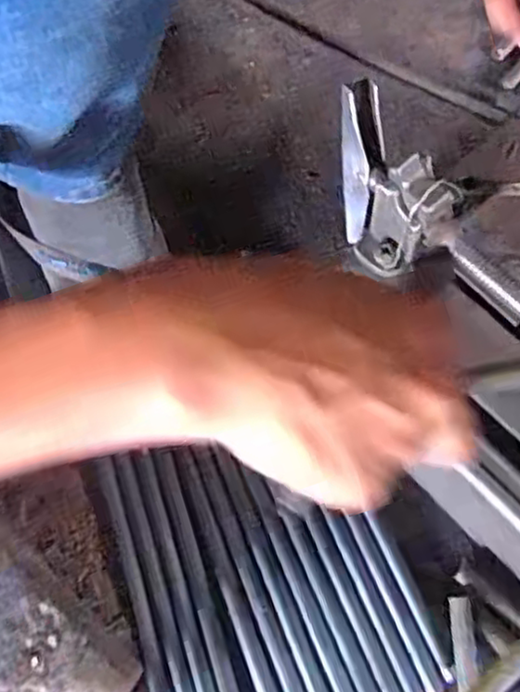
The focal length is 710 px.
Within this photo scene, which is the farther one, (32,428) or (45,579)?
(45,579)

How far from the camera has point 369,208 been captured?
462mm

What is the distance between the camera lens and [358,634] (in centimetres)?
45.2

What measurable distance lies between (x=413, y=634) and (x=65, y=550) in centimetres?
22.4

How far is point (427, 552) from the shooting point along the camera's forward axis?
467 mm

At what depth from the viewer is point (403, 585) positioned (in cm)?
45.8

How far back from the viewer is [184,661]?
0.454 m

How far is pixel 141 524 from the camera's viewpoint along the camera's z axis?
48.0 centimetres

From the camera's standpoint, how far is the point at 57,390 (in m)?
0.216

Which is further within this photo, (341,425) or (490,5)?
(490,5)

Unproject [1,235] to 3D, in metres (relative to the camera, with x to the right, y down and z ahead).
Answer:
(-0.191, -0.083, 0.520)

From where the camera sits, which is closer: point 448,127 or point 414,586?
point 414,586

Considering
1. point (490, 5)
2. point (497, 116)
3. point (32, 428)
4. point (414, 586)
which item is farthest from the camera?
point (497, 116)

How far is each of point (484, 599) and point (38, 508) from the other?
291 mm

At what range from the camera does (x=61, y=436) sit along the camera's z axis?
217 mm

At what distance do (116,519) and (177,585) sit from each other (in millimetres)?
58

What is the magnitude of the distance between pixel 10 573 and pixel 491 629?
0.934ft

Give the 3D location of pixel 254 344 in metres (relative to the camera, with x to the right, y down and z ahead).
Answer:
(-0.002, -0.001, 0.228)

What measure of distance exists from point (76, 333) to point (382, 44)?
503mm

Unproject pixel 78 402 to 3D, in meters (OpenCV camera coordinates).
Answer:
(-0.054, 0.016, 0.215)

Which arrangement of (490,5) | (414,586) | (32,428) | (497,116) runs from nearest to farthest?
(32,428) < (490,5) < (414,586) < (497,116)

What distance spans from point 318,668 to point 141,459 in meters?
0.169

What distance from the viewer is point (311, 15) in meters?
0.624
